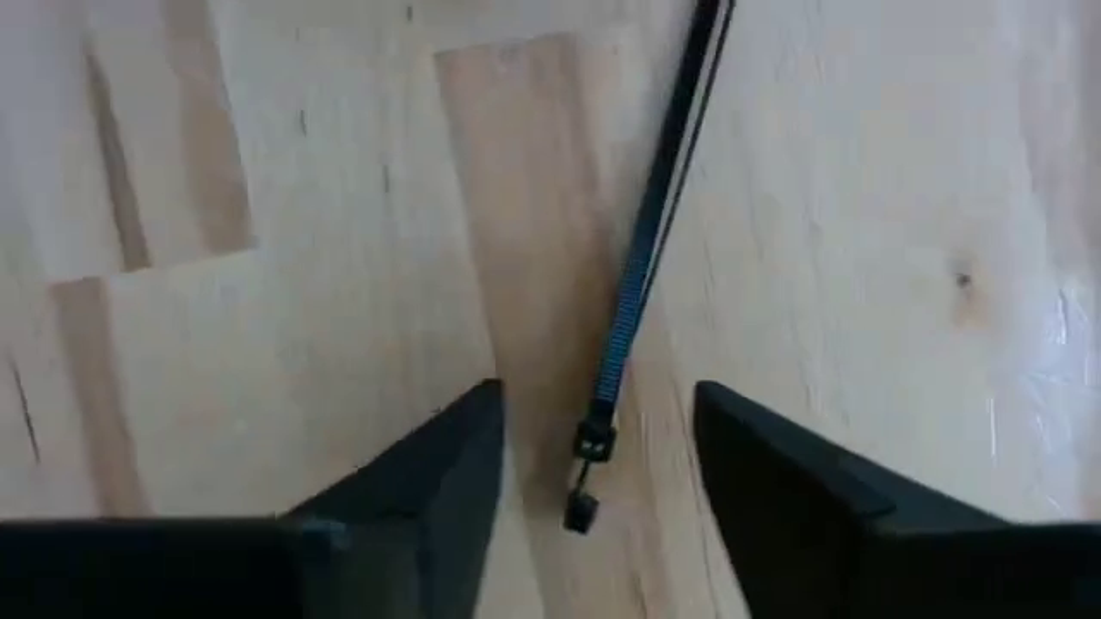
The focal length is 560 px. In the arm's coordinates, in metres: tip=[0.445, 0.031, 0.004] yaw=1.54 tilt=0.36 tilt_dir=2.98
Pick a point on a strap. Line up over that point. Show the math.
Strap: at (594, 439)
Where the gripper would land: (598, 397)
Error right in the image ≈ -0.001 m
Error up in the image ≈ -0.009 m
Image right, in the arm's axes = (cos(yaw), sin(yaw)) = (cos(1.54), sin(1.54)) = (0.031, 1.000)
Image up, in the arm's axes = (-sin(yaw), cos(yaw)) = (-1.000, 0.031)
Move = error right × image right + error up × image up = -0.001 × (0.031, 1.000) + (-0.009) × (-1.000, 0.031) = (0.009, -0.001) m
New position = tip + move = (0.445, 0.031) + (0.009, -0.001) = (0.454, 0.030) m
Length of the move = √(0.009² + (-0.001)²) = 0.009 m
Already lined up (within 0.02 m)? 0.009 < 0.02, so yes
